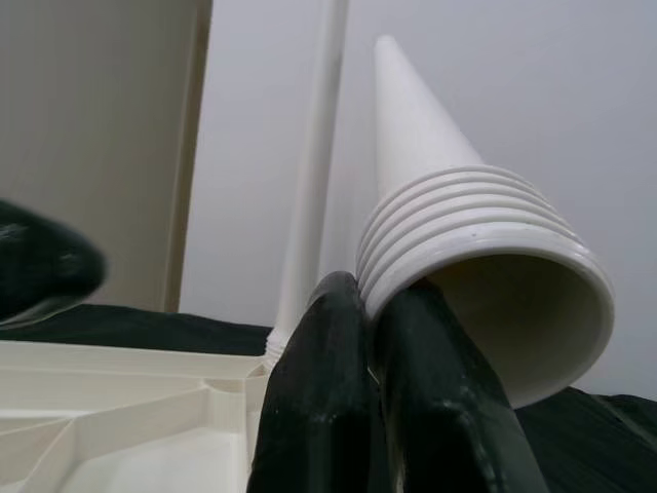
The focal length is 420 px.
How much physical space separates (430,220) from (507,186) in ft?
0.064

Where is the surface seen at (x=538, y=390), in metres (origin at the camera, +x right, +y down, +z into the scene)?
(0.043, 0.031, 0.084)

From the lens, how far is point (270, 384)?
67 millimetres

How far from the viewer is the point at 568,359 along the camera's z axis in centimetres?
8.0

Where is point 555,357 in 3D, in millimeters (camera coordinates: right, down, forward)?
(45, 23, 82)

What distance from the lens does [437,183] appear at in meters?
0.082

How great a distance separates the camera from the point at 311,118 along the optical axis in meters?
0.370

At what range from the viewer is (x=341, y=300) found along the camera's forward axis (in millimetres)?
69

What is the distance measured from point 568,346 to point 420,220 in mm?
39

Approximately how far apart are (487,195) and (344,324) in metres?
0.036

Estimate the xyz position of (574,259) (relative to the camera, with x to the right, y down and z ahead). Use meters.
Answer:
(0.040, 0.003, 0.068)

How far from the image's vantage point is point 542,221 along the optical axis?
2.84 inches

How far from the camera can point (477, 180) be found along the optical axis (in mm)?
82

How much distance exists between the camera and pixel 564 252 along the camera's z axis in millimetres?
68

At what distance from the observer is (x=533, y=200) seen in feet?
0.261

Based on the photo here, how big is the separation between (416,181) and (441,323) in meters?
0.034
